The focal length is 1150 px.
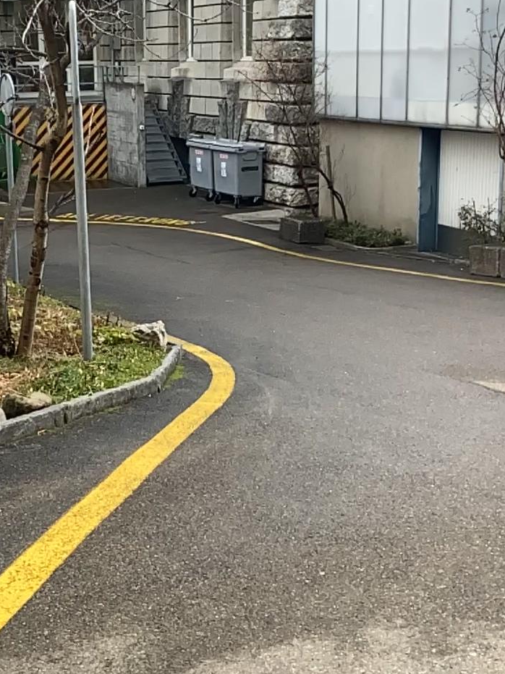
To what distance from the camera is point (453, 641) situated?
130 inches

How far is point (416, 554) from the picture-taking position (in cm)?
397

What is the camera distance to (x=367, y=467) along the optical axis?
16.4 feet

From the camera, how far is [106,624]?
3.34 m

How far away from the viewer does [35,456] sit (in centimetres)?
494

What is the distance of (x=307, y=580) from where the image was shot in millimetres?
3718

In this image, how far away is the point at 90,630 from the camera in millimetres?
3299
